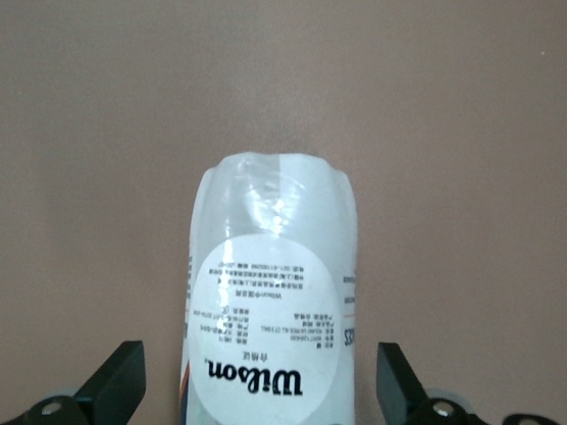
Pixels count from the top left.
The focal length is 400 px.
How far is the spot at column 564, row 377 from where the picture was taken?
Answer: 8.1 inches.
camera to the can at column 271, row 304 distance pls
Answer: 5.7 inches.
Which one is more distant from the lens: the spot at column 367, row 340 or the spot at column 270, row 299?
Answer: The spot at column 367, row 340.
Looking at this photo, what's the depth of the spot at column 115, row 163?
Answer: 9.0 inches.
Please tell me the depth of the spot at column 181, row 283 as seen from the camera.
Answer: 8.6 inches.
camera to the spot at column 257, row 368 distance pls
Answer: 5.5 inches.
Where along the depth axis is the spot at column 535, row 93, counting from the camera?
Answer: 9.1 inches.
